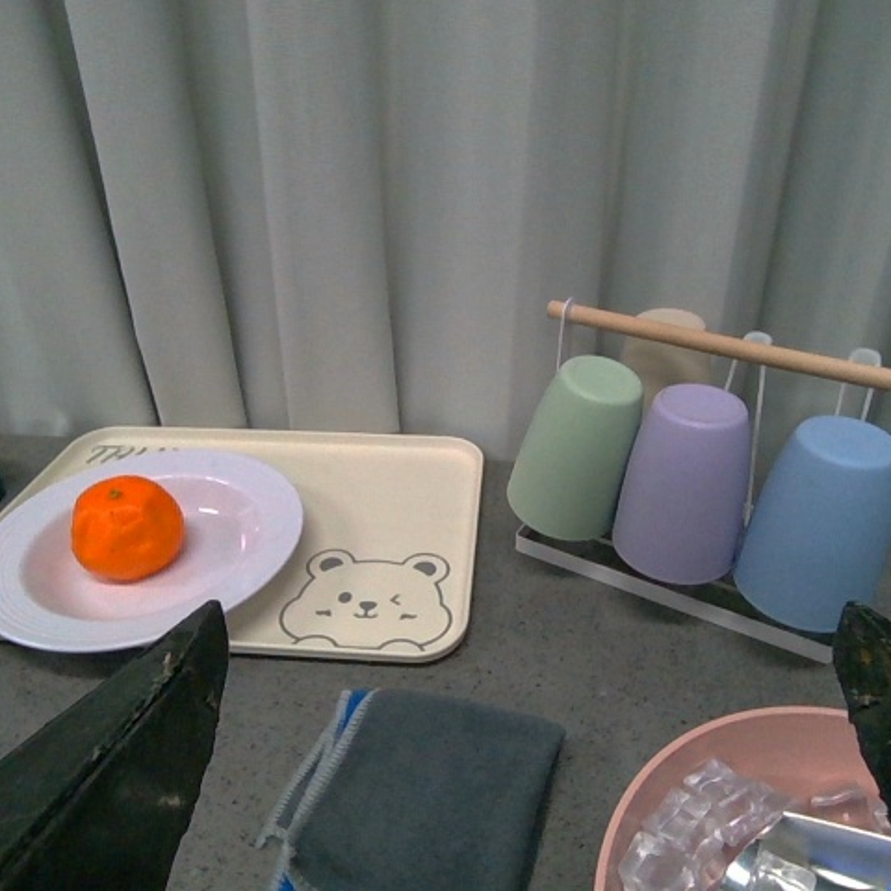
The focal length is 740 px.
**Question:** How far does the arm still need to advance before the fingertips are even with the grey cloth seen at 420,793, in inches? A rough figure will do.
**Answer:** 6 in

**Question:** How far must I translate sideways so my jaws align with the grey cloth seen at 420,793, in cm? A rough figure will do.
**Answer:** 3 cm to the left

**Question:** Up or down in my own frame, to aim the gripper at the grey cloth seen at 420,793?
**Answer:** down

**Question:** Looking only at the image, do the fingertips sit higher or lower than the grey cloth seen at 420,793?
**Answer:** higher

